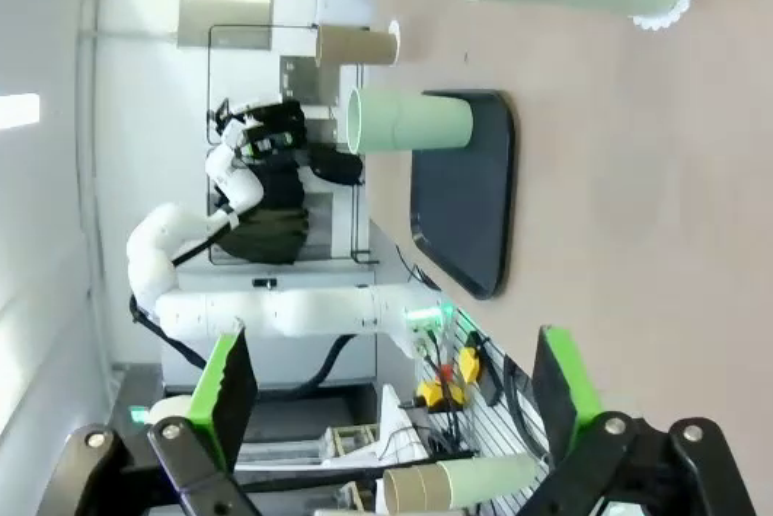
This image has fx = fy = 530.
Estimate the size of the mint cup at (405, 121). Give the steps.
Actual size ≈ 17.0 cm
Opposite edges: (347, 121), (472, 121)
Apparent size = 472 - 347 = 125 px
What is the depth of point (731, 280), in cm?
29.8
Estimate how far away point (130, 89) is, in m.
3.999
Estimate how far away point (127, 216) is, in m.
4.155
